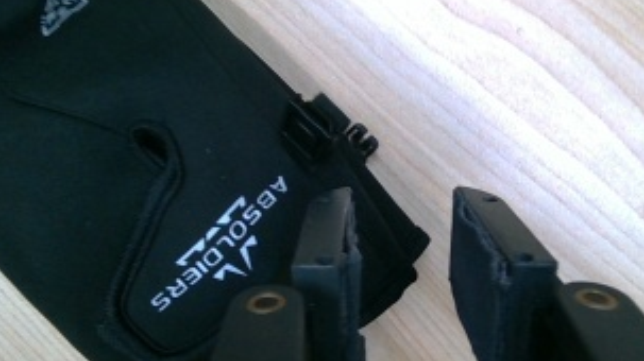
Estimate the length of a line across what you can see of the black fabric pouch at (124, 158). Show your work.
Real size ≈ 9.4 cm
Opposite edges: (19, 287), (227, 32)
Apparent size = √((227 - 19)² + (287 - 32)²) = 329 px
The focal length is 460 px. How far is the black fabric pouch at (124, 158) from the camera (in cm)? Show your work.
Depth = focal length × real size / apparent size = 460 × 9.4 / 329 = 13.1 cm
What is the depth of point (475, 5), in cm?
16.2
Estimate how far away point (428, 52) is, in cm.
16.0
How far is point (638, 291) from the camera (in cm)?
15.2
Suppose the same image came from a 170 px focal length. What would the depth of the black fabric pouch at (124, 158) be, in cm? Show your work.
Depth = focal length × real size / apparent size = 170 × 9.4 / 329 = 4.9 cm
